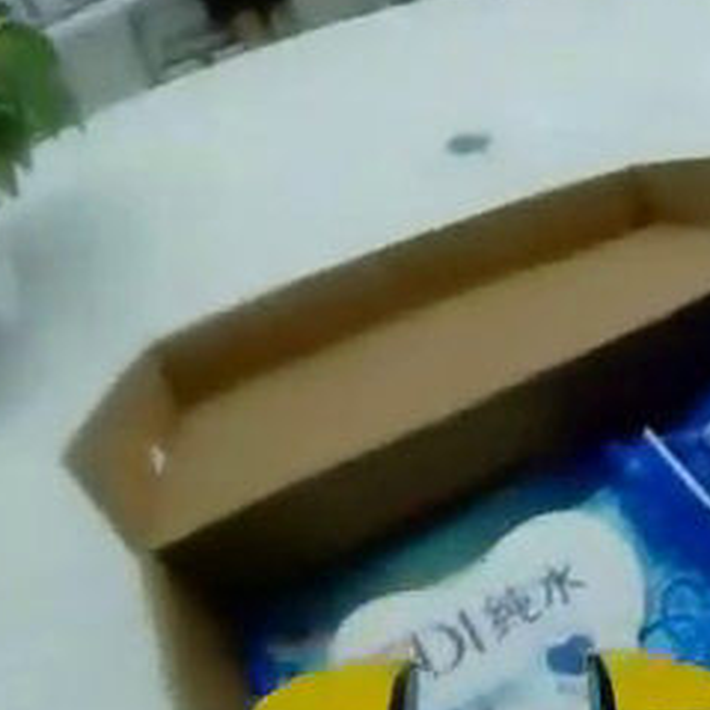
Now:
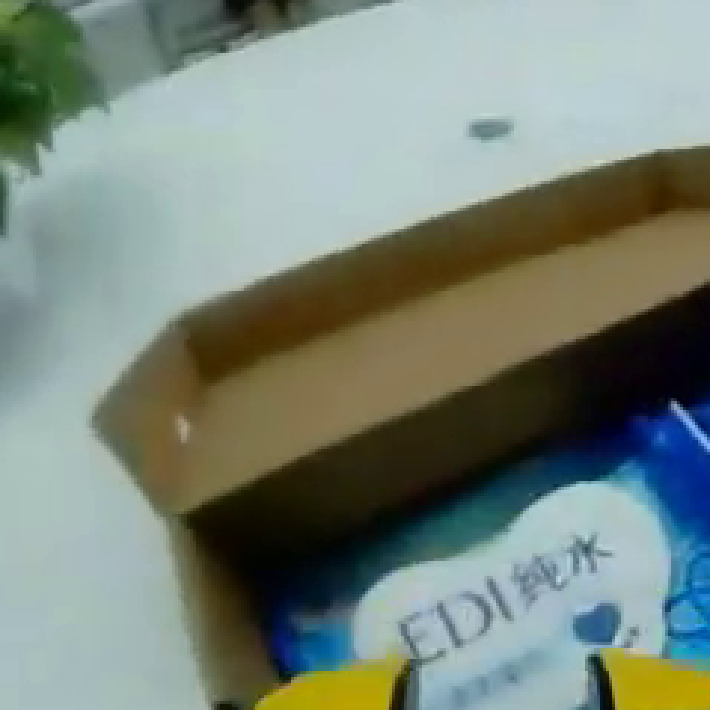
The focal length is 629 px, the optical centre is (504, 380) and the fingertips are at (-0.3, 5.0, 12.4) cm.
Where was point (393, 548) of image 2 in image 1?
[370, 577]
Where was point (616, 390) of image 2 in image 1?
[597, 413]
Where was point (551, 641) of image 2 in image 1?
[524, 673]
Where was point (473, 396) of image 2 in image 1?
[454, 422]
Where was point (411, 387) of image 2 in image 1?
[390, 412]
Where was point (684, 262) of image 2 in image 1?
[665, 281]
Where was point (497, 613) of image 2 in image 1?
[470, 645]
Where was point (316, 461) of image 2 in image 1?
[293, 492]
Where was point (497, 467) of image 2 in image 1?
[474, 495]
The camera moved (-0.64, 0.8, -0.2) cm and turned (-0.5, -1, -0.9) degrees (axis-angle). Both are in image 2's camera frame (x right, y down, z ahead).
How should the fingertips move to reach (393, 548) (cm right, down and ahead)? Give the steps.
Same point in image 1: (370, 577)
Lens distortion: too large to triangulate
Estimated depth ≈ 20.9 cm
Right of the camera ≈ -3.8 cm
Down from the camera ≈ 5.8 cm
Offset = (right, down, depth) - fingertips = (-3.8, 5.8, 20.9) - (-0.3, 5.0, 12.4) = (-3.5, 0.8, 8.5) cm
Between the fingers? no
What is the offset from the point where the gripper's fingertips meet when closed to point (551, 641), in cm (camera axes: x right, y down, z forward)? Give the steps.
Same point in image 1: (524, 673)
Lens distortion: too large to triangulate
Estimated depth ≈ 18.5 cm
Right of the camera ≈ 1.5 cm
Down from the camera ≈ 8.2 cm
Offset = (right, down, depth) - fingertips = (1.5, 8.2, 18.5) - (-0.3, 5.0, 12.4) = (1.8, 3.2, 6.1) cm
Between the fingers? no
